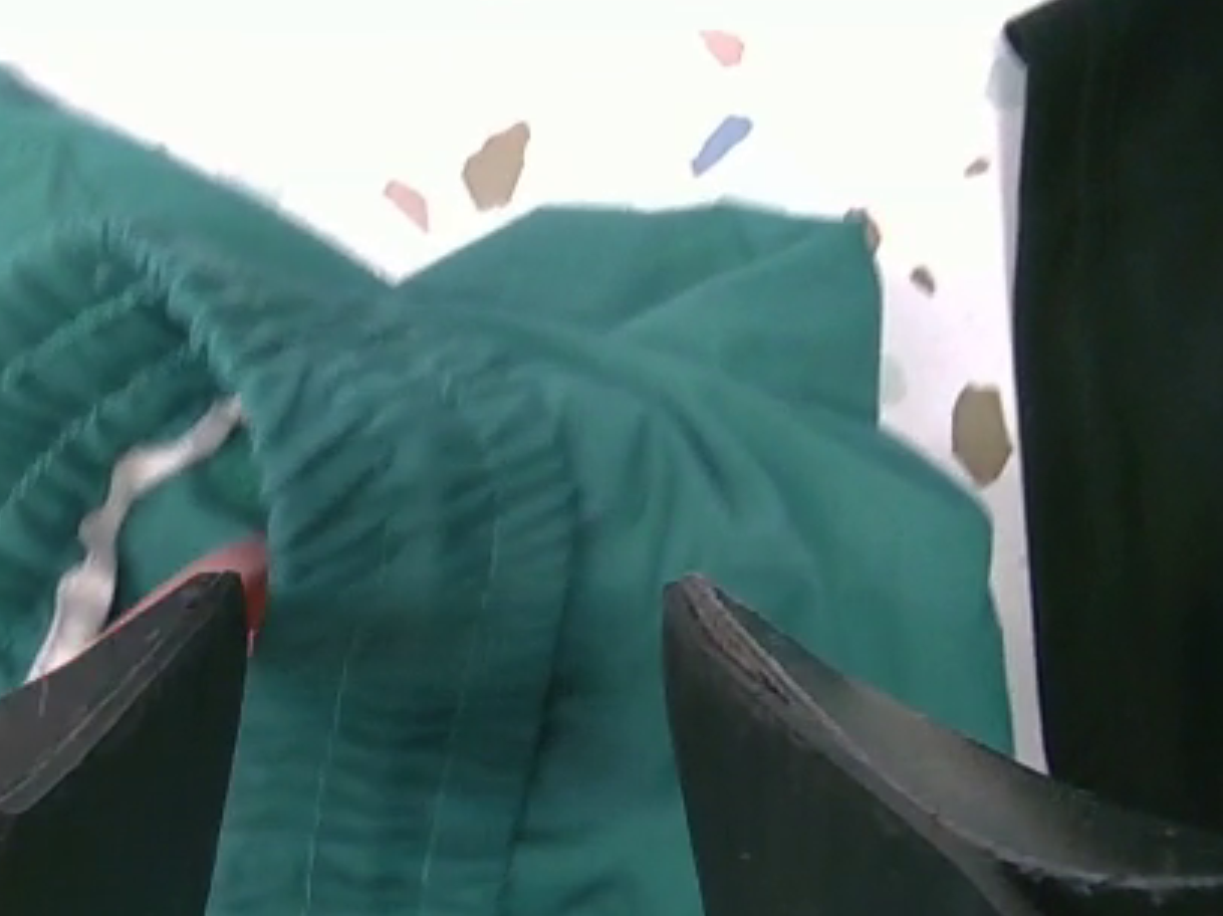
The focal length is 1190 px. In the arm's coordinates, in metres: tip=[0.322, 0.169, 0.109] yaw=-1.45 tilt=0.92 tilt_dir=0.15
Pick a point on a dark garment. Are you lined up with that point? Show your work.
Dark garment: pixel (1206, 236)
Where the gripper would land if lowered straight down: (452, 590)
Error right in the picture ~ 0.150 m
Error up in the picture ~ 0.067 m
Picture right, in the arm's axes = (cos(yaw), sin(yaw)) = (cos(-1.45), sin(-1.45)) = (0.121, -0.993)
Picture up, in the arm's axes = (-sin(yaw), cos(yaw)) = (0.993, 0.121)
Move = error right * picture right + error up * picture up = 0.150 * (0.121, -0.993) + 0.067 * (0.993, 0.121) = (0.085, -0.141) m
Goal = tip + move = (0.322, 0.169) + (0.085, -0.141) = (0.407, 0.028) m
Length of the move = sqrt(0.085**2 + (-0.141)**2) = 0.165 m
Lined up (within 0.02 m)? 0.165 >= 0.02, so no
